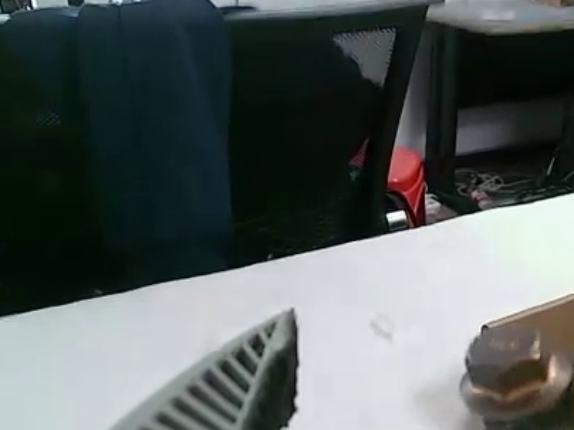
point (137, 3)-to-point (340, 14) depth gap	9.1 centimetres.
point (245, 14) or point (395, 178) in front	Point (245, 14).
distance from camera to point (90, 392)	38.8 centimetres.
depth at point (515, 224)	54.1 centimetres.
depth at point (405, 63)	70.1 centimetres.
